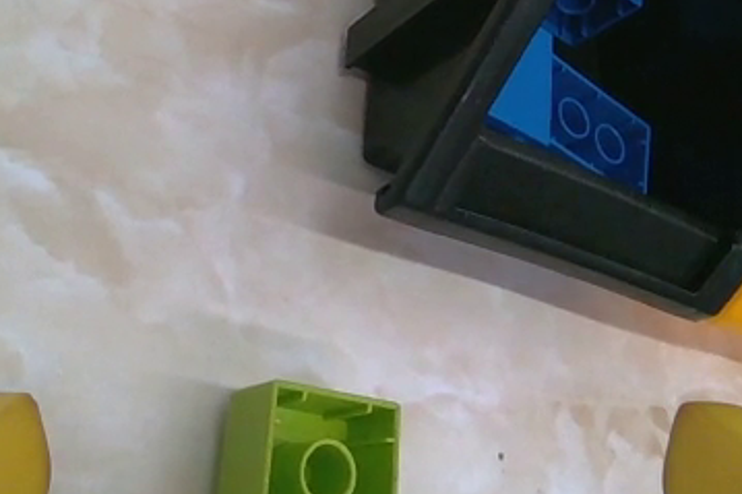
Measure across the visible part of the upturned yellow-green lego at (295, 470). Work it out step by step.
Actual size ≈ 3.7 cm
Endpoints: (215, 464), (394, 478)
Size in pixels = sqrt((394 - 215)^2 + (478 - 464)^2) = 180 px
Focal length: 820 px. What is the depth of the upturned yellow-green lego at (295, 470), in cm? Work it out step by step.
Depth = focal length * actual size / size in pixels = 820 * 3.7 / 180 = 16.9 cm
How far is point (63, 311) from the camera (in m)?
0.165
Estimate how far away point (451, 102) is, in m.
0.183
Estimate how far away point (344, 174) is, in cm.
22.0
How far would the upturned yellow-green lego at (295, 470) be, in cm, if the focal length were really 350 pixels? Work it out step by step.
Depth = focal length * actual size / size in pixels = 350 * 3.7 / 180 = 7.2 cm
